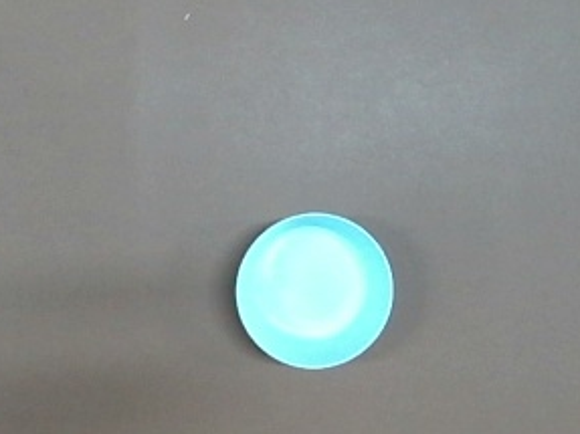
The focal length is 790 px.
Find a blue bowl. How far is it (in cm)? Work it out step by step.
Location: (314, 283)
Edge pixels: (237, 290), (393, 290)
Size in pixels = 393 - 237 = 156 px
Real size: about 12.2 cm
Depth = focal length * real size / size in pixels = 790 * 12.2 / 156 = 61.8 cm
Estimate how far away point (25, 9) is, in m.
0.619
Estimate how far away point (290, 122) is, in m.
0.627
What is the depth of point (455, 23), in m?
0.617
